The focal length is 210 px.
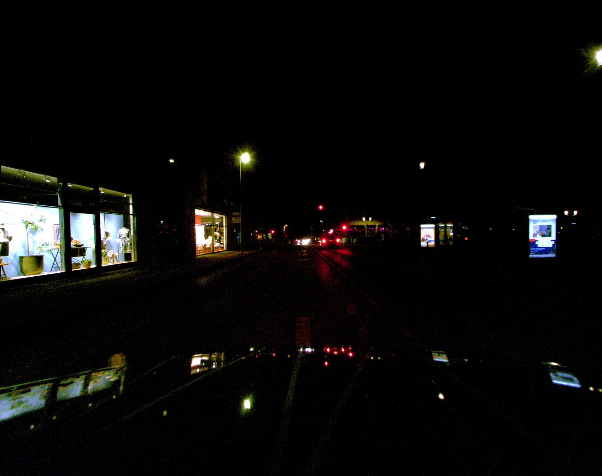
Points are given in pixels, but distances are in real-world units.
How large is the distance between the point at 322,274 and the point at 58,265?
393 inches

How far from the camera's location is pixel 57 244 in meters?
7.76

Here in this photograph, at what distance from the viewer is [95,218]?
27.1ft

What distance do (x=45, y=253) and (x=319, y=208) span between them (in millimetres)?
29692

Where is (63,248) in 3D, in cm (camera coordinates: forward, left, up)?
(723, 818, -26)

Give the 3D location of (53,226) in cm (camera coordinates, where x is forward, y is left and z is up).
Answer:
(767, 903, 49)

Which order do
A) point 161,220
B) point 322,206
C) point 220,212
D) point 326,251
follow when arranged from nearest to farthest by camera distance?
point 161,220 < point 220,212 < point 326,251 < point 322,206

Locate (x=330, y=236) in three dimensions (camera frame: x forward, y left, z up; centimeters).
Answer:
(2368, -321, 41)

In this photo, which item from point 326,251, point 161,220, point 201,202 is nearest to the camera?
point 161,220

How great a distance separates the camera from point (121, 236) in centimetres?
982

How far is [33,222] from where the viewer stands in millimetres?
6824

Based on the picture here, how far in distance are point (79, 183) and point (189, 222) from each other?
700cm

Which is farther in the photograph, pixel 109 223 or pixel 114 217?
pixel 114 217

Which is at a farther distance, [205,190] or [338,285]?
[205,190]

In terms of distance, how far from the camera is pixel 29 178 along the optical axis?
6950 mm

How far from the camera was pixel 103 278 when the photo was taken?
26.4 feet

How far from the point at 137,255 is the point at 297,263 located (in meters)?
8.28

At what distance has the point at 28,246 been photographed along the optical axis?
695 centimetres

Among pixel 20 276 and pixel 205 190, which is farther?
pixel 205 190

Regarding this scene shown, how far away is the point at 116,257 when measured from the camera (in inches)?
369

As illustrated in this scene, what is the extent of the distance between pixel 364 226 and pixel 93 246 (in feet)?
118

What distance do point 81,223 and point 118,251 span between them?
78.3 inches

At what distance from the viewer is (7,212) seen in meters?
6.54
